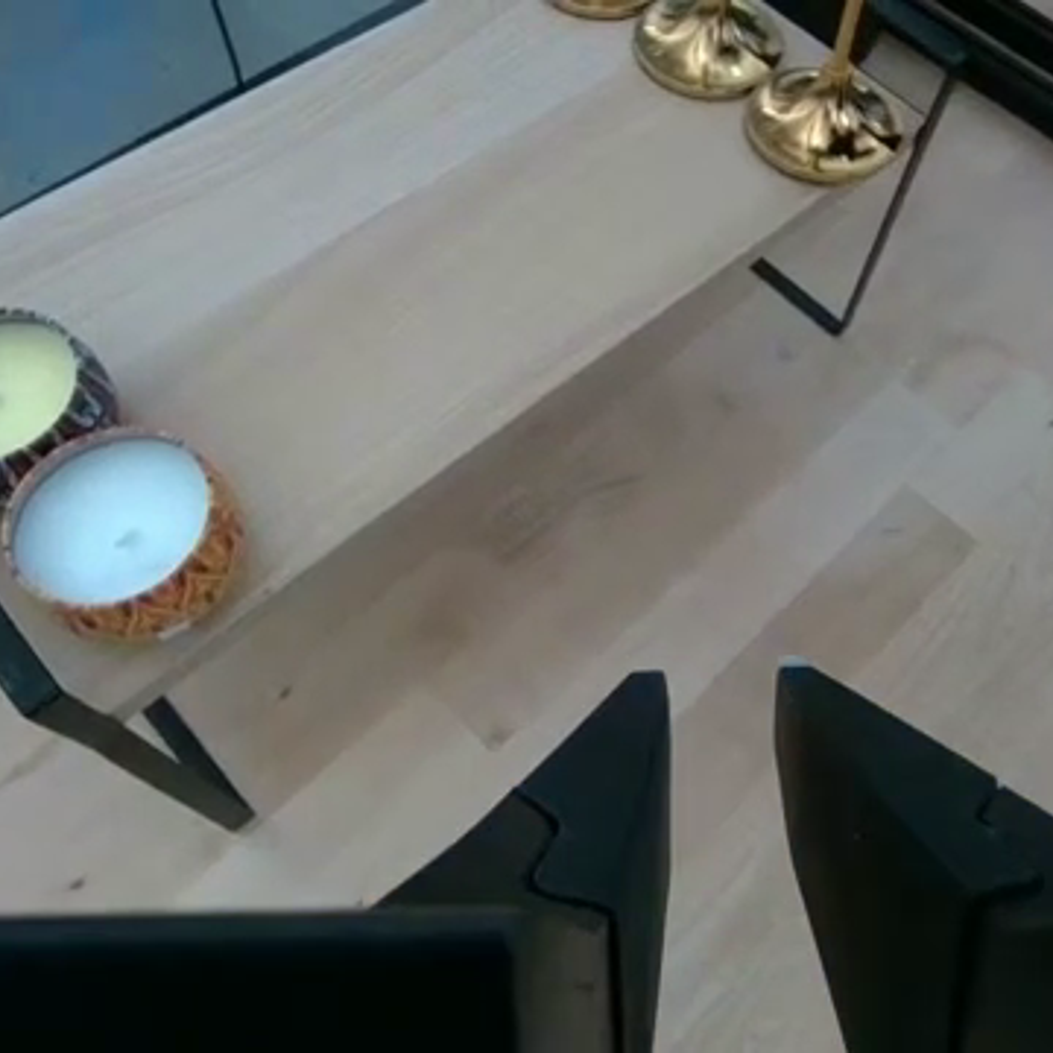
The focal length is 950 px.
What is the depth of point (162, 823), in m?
0.41
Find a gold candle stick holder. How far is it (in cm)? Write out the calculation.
Position in the image: (817, 121)
Edge pixels: (804, 70), (892, 156)
Apparent size = √((892 - 804)² + (156 - 70)²) = 123 px
Actual size ≈ 5.3 cm
Depth = focal length · actual size / apparent size = 950 · 5.3 / 123 = 40.9 cm
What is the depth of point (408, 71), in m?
0.41
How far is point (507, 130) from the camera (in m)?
0.40
